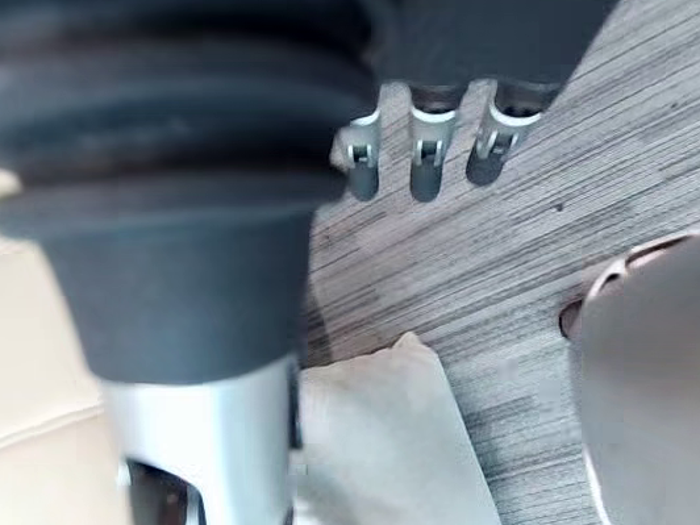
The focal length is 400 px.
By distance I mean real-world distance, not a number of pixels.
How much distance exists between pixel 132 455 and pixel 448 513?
1.365 feet

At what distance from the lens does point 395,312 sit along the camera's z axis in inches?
25.84

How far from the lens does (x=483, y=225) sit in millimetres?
626

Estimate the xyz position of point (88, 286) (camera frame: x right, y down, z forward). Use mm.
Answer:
(-41, 4, 64)

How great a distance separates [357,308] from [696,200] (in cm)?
50.3

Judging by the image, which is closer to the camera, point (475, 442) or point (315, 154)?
point (315, 154)

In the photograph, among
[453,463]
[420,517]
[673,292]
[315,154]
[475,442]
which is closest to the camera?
[315,154]

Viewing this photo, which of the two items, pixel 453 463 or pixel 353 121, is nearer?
pixel 353 121

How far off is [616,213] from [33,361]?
0.726 meters

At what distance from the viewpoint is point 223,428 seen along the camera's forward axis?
7.4 centimetres

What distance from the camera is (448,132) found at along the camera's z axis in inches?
5.62

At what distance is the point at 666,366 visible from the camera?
0.120m

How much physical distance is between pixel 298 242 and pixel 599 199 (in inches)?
24.47

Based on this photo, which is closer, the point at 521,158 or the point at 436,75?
the point at 436,75

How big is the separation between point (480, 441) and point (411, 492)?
0.237m

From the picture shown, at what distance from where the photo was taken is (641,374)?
0.420 ft

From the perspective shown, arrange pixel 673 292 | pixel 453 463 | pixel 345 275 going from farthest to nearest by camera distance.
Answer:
pixel 345 275
pixel 453 463
pixel 673 292

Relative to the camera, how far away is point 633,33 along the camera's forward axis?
58.9 cm

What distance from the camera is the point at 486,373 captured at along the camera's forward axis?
578mm

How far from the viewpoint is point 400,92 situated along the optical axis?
29.23 inches

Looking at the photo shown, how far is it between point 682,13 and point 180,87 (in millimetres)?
787

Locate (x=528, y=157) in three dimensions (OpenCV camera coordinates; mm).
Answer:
(276, -162, 619)

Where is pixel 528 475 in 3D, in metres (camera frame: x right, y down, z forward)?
(0.248, 0.296, 0.526)
